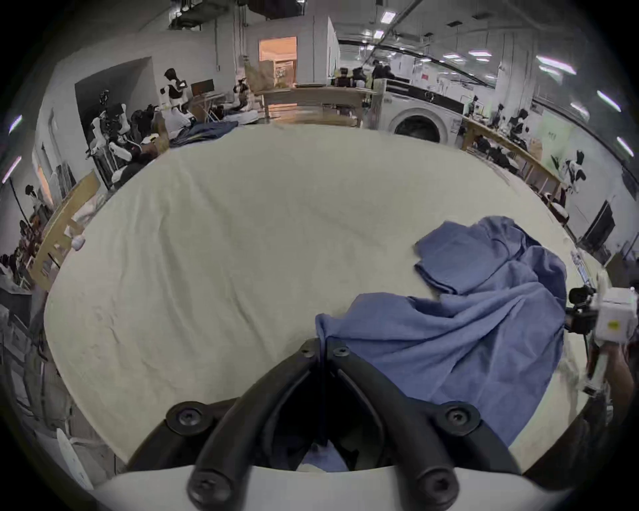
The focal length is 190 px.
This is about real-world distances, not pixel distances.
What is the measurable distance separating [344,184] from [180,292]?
1.111 feet

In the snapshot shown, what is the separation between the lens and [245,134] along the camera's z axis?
0.63 metres

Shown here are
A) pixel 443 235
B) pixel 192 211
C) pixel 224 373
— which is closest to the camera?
pixel 224 373

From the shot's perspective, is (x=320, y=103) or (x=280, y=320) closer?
(x=280, y=320)

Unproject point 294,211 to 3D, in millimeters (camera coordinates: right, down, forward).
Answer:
(-41, -72, 299)

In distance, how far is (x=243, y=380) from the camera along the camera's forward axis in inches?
5.80

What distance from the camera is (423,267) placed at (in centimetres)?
22.4

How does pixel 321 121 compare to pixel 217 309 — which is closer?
pixel 217 309

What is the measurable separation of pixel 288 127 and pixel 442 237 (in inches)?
30.05

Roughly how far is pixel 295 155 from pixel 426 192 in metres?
0.34

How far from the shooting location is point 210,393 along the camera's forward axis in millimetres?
134

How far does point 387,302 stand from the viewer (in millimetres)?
170

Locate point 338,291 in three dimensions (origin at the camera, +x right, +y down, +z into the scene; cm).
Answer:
(2.1, 4.0, 21.2)

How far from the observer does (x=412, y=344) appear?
15.4 cm

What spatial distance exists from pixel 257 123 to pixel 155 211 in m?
3.66

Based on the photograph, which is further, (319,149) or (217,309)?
(319,149)

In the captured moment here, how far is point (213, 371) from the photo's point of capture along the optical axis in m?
0.15

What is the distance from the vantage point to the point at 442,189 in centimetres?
38.3

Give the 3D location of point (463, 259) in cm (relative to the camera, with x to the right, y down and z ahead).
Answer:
(20.0, 0.5, 21.5)

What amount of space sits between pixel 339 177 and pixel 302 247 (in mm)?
211

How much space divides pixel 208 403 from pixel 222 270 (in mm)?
160

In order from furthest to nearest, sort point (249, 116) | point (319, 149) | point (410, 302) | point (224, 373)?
point (249, 116) > point (319, 149) > point (410, 302) > point (224, 373)

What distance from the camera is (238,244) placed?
0.25 m
